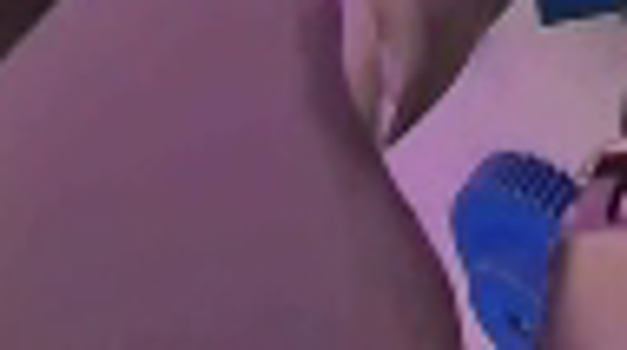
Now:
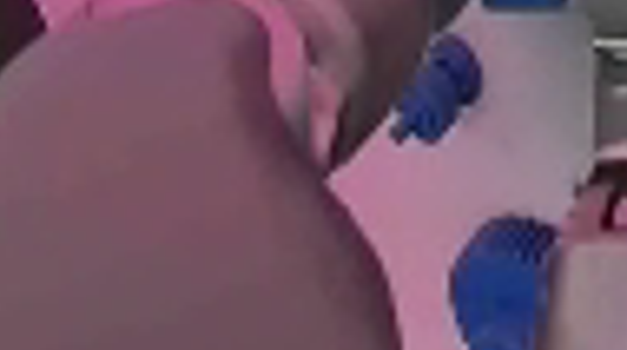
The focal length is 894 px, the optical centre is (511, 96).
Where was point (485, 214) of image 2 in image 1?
[486, 150]
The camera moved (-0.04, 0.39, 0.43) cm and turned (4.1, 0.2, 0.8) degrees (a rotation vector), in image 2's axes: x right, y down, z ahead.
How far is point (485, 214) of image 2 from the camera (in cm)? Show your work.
Match in image 1: (486, 150)
Lens distortion: too large to triangulate
Depth by eye ≈ 21.5 cm
